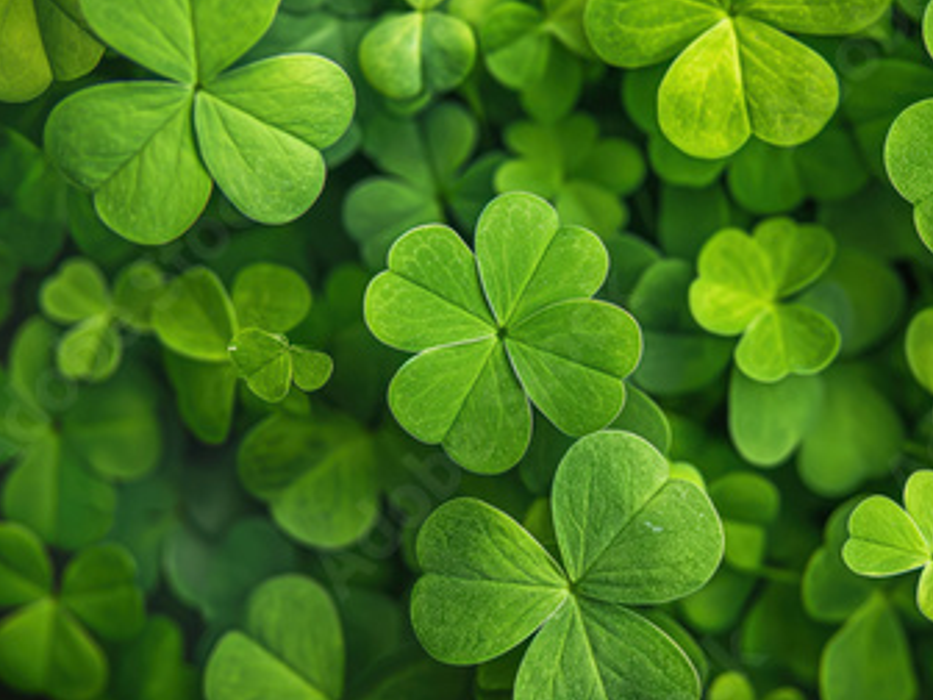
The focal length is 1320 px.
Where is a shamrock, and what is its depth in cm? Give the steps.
Pixel: (501, 331)
Opposite edges: (376, 279), (626, 390)
Apparent span = √((626 − 376)² + (390 − 279)²) = 274 px
Actual span ≈ 2.9 cm
Depth = focal length × actual span / apparent span = 1320 × 2.9 / 274 = 14.0 cm
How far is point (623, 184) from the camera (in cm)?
15.9
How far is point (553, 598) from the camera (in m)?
0.138
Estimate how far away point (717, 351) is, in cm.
15.5
